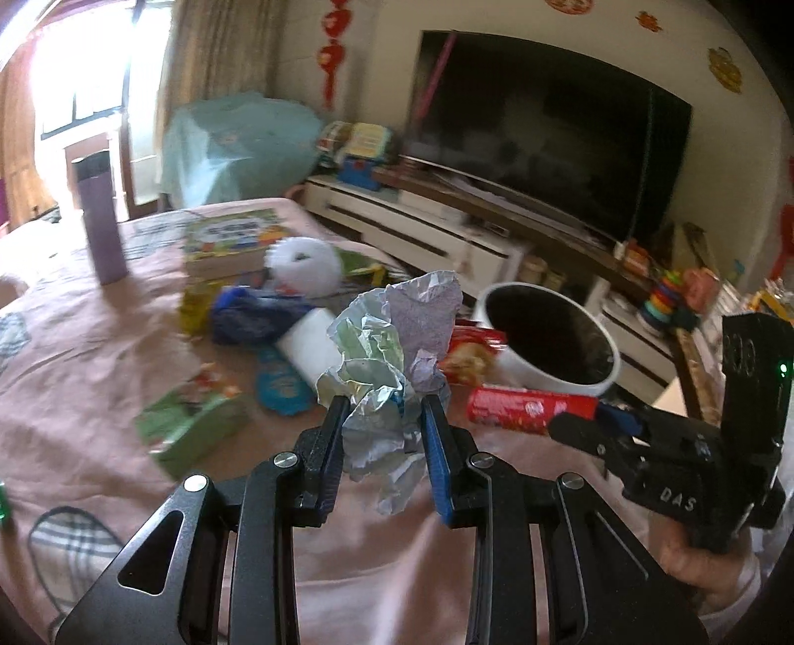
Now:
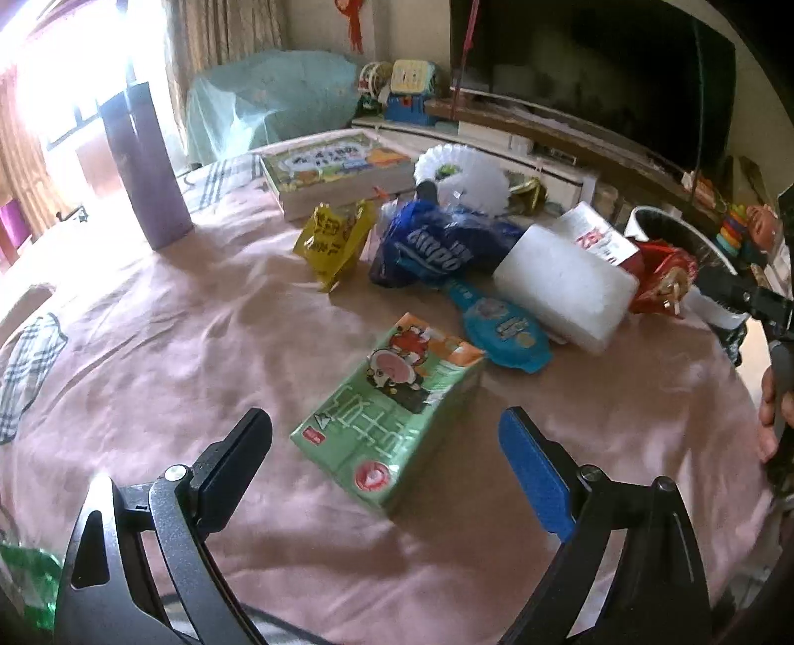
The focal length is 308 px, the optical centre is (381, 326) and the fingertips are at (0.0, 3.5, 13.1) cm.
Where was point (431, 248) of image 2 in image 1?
[242, 321]
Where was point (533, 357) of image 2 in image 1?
[290, 405]
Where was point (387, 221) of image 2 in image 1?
[215, 300]
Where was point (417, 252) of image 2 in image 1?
[231, 323]
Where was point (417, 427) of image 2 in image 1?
[187, 425]
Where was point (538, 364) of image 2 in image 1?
[292, 410]
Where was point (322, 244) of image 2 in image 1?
[185, 310]
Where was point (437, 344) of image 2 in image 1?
[220, 383]
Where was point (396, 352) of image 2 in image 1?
[193, 384]
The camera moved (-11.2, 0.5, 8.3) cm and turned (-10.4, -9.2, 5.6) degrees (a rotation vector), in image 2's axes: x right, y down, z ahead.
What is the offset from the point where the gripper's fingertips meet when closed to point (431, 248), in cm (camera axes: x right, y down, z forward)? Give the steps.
In image 1: (242, 321)
Lens distortion: too large to triangulate
Depth: about 17.7 cm
Right of the camera: about 3.0 cm
Down from the camera: about -4.7 cm
From the fingertips = (right, down, depth) - fingertips = (3.0, -4.7, 17.7) - (0.0, 3.5, 13.1) = (3.0, -8.2, 4.6) cm
Between the fingers? no
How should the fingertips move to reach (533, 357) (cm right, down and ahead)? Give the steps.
In image 1: (290, 405)
Lens distortion: too large to triangulate
Depth: about 15.6 cm
Right of the camera: about 8.4 cm
Down from the camera: about 1.7 cm
From the fingertips = (right, down, depth) - fingertips = (8.4, 1.7, 15.6) - (0.0, 3.5, 13.1) = (8.4, -1.8, 2.5) cm
Between the fingers? no
